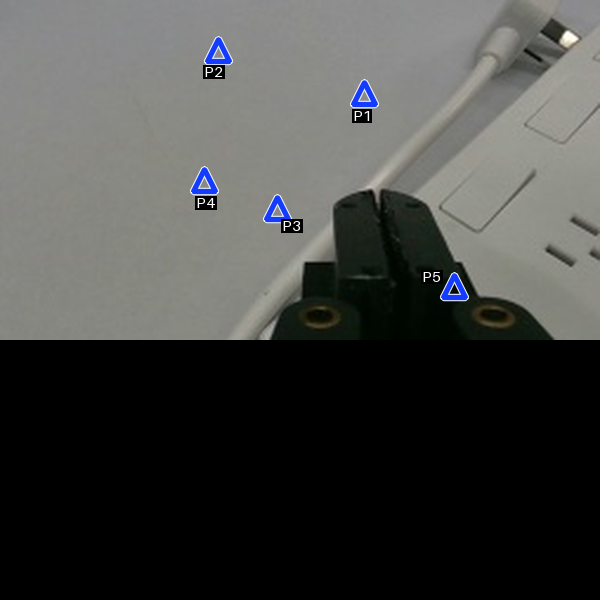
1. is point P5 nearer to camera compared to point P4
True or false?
True
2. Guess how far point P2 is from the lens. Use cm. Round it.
25 centimetres
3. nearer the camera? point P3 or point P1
Point P3
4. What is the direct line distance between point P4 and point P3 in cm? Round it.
3 centimetres
